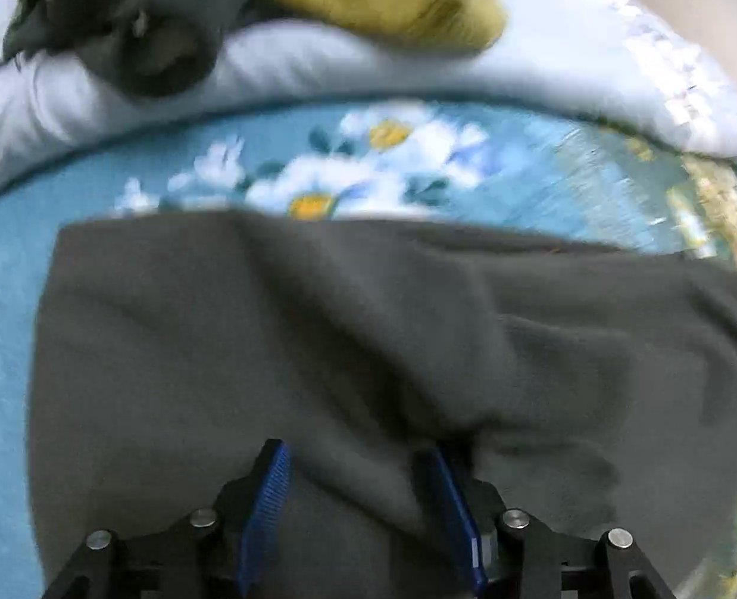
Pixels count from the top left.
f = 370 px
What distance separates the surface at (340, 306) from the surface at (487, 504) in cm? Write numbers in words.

eight centimetres

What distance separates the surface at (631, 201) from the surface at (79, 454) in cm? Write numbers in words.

forty-three centimetres

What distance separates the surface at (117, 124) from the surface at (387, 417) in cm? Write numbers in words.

twenty-five centimetres

